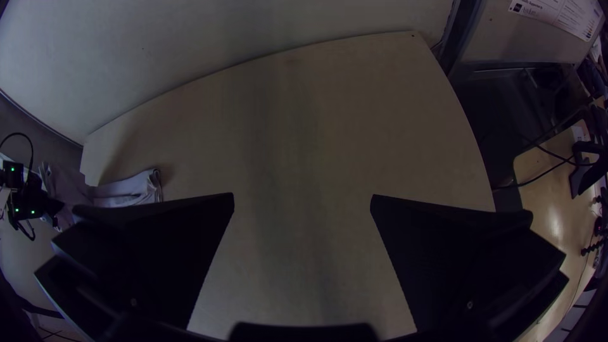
1. Going by depth from the camera, is the surface at (410, 98) the nearer one relative to the surface at (384, 227)? Answer yes or no.
no
2. Tell me which of the surface at (427, 150) and the surface at (376, 52) sits nearer to the lens.
The surface at (427, 150) is closer to the camera.
3. How far apart are the surface at (380, 242) and the surface at (427, 150) in real space, point to point? No need to be exact.
Estimated: 7 in.
4. What is the distance between the camera and the surface at (380, 242)? No need to be exact.
It's 11 in away.
5. Tell me: the surface at (235, 299) or the surface at (296, 69), which is nearer the camera?
The surface at (235, 299).
